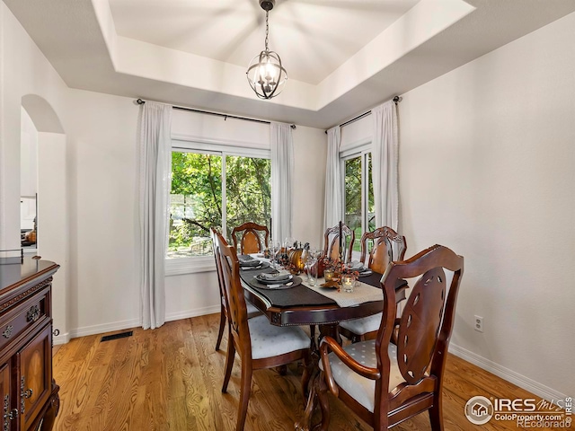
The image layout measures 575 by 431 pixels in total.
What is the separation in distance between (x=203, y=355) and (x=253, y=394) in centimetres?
77

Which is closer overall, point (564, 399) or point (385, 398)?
point (385, 398)

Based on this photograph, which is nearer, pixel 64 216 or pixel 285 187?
pixel 64 216

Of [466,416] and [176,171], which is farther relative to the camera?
[176,171]

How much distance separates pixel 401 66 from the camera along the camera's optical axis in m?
2.55

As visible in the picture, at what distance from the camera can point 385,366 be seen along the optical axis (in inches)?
43.9

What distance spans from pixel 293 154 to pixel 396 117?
1.45m

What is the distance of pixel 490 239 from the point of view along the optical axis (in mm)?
2318

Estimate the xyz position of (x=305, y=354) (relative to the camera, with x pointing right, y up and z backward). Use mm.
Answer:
(109, -867, -1746)

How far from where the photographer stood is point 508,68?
7.23 ft

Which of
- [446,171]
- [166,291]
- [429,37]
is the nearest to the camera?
[429,37]

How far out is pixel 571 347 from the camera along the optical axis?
187 cm

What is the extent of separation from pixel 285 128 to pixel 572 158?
9.81 ft

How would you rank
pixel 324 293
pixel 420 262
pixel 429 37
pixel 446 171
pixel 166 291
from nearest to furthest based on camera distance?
pixel 420 262
pixel 324 293
pixel 429 37
pixel 446 171
pixel 166 291

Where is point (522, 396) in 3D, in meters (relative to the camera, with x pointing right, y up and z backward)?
(1.69, -1.30, -2.01)

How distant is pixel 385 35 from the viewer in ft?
8.36

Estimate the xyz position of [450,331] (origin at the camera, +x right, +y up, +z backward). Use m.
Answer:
(0.76, -0.54, -1.30)

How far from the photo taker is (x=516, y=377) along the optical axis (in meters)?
2.13

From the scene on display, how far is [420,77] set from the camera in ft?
8.98

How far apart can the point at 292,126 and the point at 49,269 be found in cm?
341

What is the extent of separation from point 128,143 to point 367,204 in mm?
3009

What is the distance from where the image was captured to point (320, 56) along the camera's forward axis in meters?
2.99

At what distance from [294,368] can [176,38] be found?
3.22m
